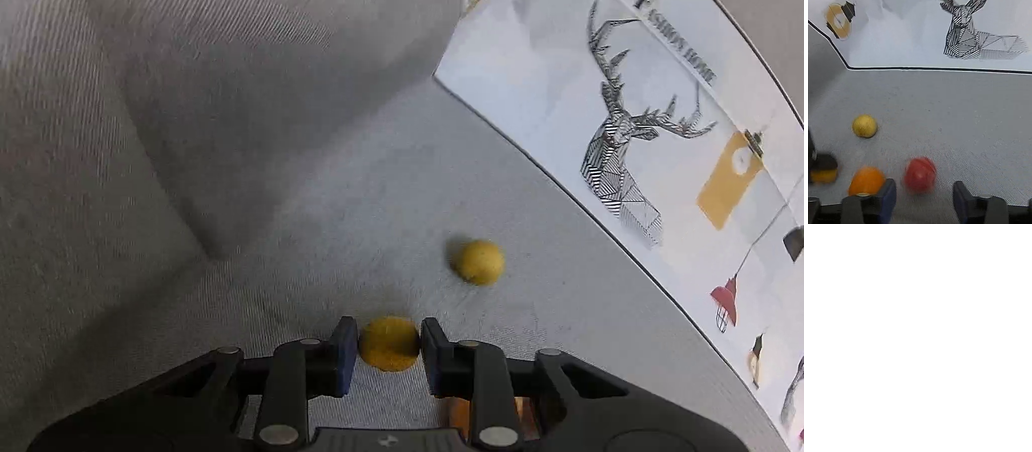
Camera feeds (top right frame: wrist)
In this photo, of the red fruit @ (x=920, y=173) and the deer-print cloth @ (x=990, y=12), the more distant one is the deer-print cloth.
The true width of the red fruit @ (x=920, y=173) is 2.8 cm.
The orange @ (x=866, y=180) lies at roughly 19.6 cm from the camera.
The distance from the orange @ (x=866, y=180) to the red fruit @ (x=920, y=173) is 4.6 cm.
